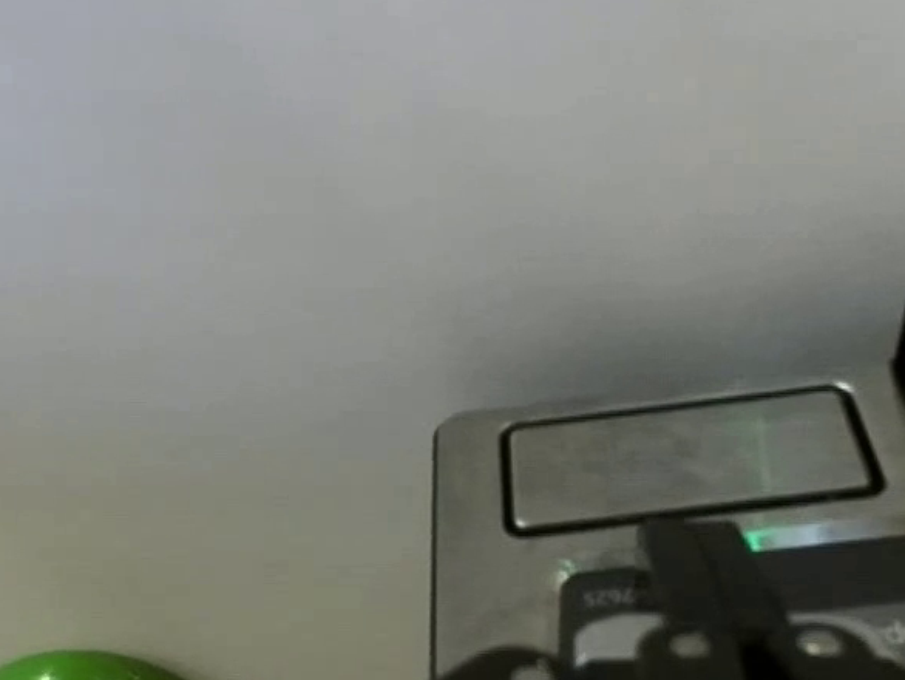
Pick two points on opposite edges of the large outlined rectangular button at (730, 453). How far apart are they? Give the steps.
Real size ≈ 6.3 cm
Edges: (502, 481), (867, 437)
Apparent size = √((867 − 502)² + (481 − 437)²) = 368 px
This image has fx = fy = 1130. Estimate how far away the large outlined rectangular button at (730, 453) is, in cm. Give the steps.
Depth = focal length × real size ÷ apparent size = 1130 × 6.3 ÷ 368 = 19.3 cm
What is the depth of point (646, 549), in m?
0.159
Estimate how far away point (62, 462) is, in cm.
26.4
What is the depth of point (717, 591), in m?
0.141
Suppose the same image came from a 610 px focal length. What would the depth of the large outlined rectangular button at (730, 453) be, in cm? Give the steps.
Depth = focal length × real size ÷ apparent size = 610 × 6.3 ÷ 368 = 10.4 cm
